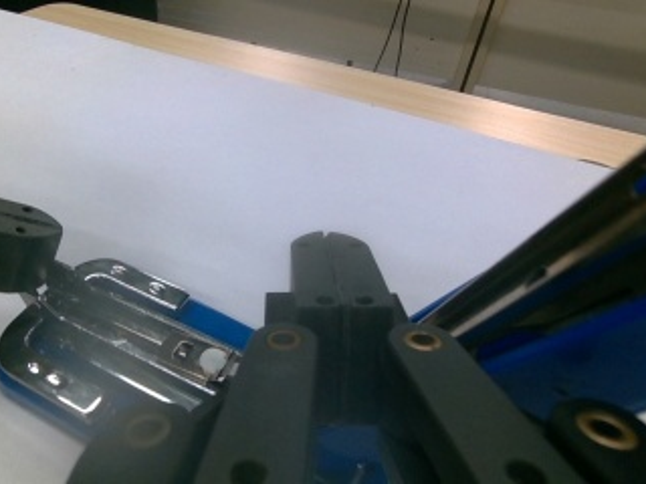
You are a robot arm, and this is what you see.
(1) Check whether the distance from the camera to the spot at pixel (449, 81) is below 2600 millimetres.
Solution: Yes
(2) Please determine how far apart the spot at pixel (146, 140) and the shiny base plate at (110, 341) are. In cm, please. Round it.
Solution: 15 centimetres
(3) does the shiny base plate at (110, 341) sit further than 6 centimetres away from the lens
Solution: Yes
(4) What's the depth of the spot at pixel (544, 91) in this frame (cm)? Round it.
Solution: 128 centimetres
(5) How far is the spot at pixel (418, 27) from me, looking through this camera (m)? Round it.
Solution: 1.25 metres
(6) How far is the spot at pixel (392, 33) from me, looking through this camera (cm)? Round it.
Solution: 126 centimetres
